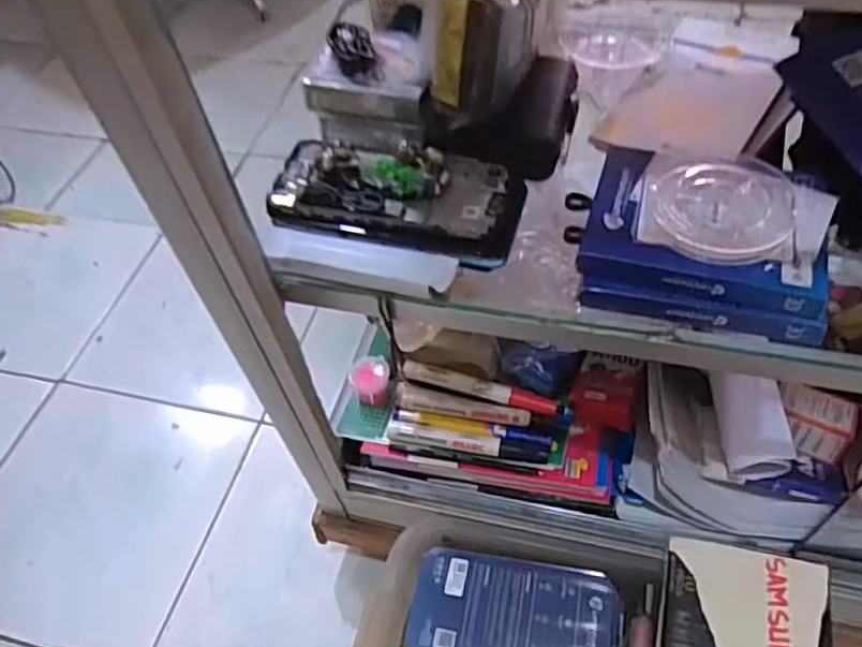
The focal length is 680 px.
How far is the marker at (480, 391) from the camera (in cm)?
62.0
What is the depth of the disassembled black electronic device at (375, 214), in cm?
44.4
